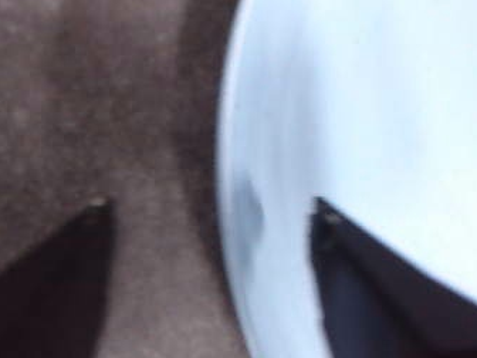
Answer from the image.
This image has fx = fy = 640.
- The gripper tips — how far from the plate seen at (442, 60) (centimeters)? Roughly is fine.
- 8 cm.
